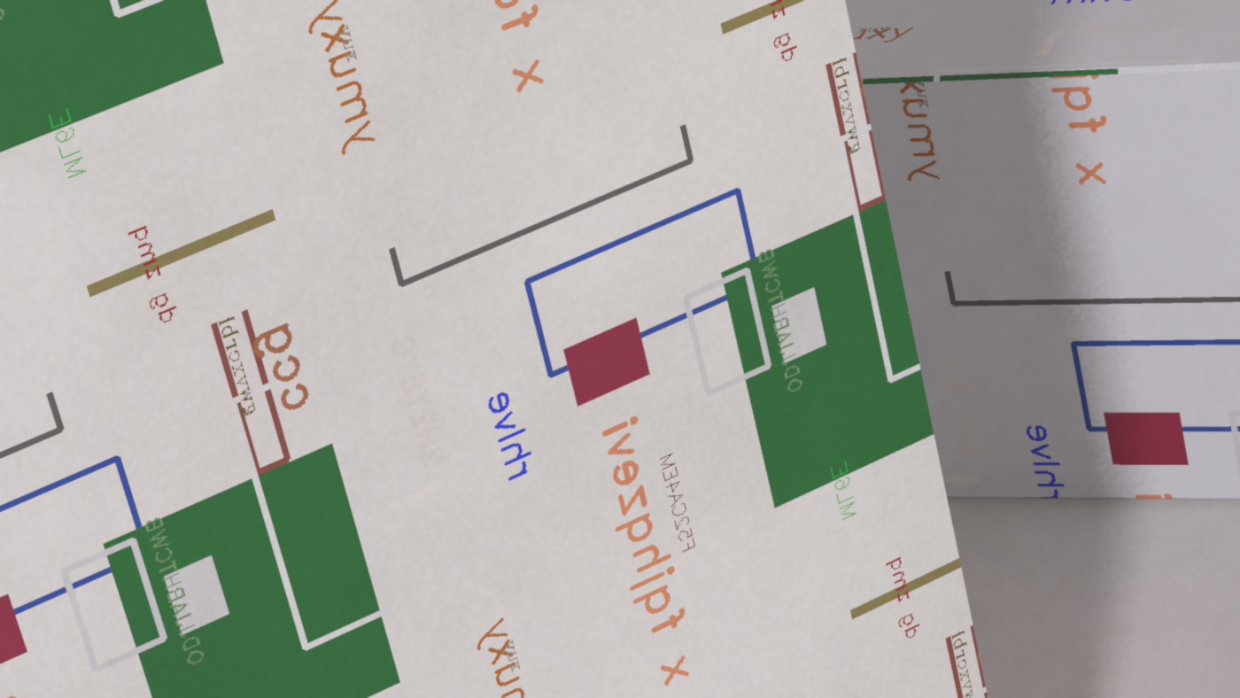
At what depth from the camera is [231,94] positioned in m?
0.410

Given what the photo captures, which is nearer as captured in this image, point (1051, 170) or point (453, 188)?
point (453, 188)

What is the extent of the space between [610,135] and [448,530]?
0.048 meters

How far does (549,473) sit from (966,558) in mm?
193

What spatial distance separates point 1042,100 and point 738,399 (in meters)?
0.160

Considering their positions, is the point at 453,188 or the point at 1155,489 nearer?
the point at 453,188

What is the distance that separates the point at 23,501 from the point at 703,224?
84 millimetres

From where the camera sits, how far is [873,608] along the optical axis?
1.546 feet

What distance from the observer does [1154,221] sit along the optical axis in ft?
1.972

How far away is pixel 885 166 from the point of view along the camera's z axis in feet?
2.014

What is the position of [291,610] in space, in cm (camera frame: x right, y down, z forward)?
(-3.6, 2.9, 43.3)

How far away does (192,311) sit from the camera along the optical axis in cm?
41.6

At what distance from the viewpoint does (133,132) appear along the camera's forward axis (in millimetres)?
406

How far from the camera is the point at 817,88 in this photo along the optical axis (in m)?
0.444

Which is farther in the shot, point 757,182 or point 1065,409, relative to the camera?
point 1065,409

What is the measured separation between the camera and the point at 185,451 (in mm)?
420

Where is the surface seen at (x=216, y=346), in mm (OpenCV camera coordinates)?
(-43, 0, 418)

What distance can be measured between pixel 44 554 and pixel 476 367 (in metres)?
0.053

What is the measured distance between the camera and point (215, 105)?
409 millimetres

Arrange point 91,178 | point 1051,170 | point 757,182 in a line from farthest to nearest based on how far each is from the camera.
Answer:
point 1051,170, point 757,182, point 91,178

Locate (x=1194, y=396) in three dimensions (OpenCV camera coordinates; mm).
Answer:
(90, 7, 614)

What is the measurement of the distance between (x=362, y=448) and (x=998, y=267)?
0.206m

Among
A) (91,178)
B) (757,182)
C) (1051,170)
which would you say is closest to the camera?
(91,178)
